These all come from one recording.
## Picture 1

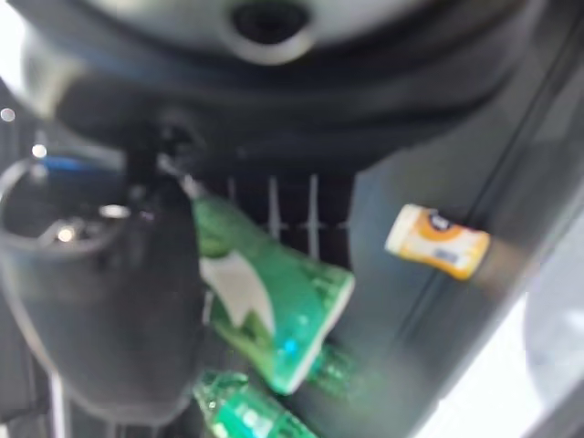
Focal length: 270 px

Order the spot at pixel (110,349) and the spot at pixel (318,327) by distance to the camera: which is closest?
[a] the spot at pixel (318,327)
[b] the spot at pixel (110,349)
[b]
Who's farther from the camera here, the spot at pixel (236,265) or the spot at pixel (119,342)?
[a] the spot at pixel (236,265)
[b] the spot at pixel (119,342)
[a]
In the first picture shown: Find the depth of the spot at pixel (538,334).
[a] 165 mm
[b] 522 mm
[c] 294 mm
[a]
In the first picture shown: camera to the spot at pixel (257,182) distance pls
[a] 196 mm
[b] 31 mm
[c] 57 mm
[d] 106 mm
[d]
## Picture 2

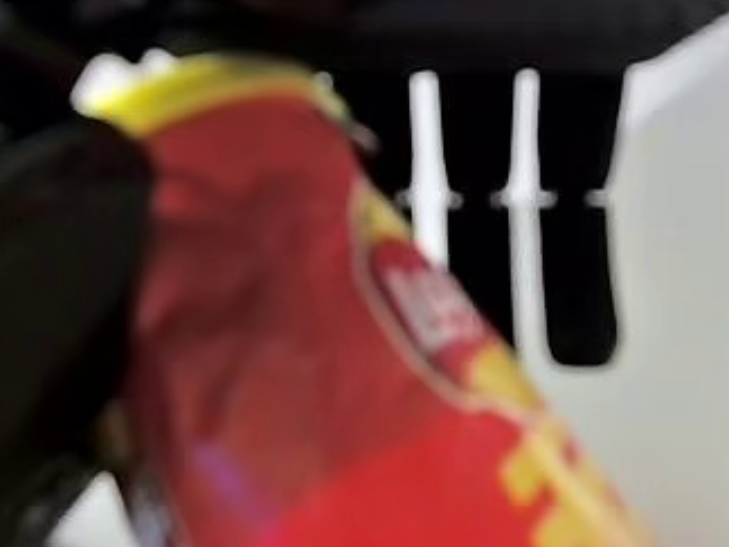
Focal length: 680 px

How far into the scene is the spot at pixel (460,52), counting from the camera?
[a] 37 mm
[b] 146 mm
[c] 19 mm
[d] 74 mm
[d]
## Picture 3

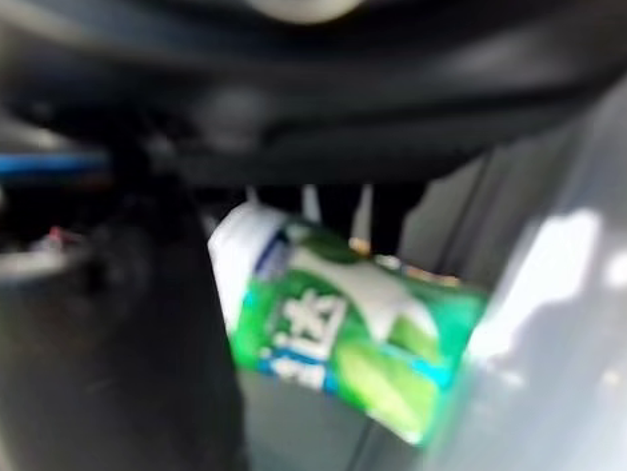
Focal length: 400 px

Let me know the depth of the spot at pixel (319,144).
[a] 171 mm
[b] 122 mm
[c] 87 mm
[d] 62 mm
[d]
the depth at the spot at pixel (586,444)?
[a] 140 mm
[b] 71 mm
[b]
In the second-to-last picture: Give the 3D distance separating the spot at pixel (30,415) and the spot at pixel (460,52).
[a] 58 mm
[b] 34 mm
[a]
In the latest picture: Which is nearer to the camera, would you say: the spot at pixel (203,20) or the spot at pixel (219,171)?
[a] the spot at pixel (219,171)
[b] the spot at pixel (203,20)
[b]
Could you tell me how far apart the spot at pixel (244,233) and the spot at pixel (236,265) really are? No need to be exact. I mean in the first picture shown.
12 mm
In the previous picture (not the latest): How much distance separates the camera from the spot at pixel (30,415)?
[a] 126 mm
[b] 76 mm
[b]
